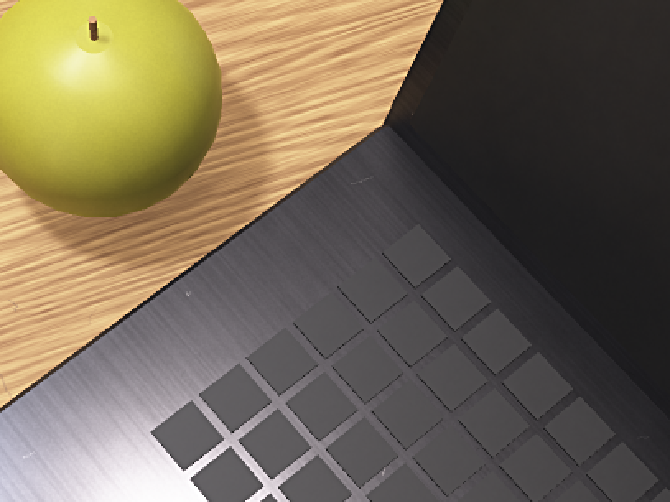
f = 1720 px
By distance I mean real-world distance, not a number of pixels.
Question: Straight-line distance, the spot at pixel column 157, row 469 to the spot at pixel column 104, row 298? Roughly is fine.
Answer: Roughly 64 millimetres.

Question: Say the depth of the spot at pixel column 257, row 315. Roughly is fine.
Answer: Roughly 548 millimetres.

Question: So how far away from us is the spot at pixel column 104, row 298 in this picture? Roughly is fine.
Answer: Roughly 559 millimetres.

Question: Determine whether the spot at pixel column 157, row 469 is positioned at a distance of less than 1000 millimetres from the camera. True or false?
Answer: True.

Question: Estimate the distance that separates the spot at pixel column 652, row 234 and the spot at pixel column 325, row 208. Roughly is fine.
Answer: Roughly 112 millimetres.

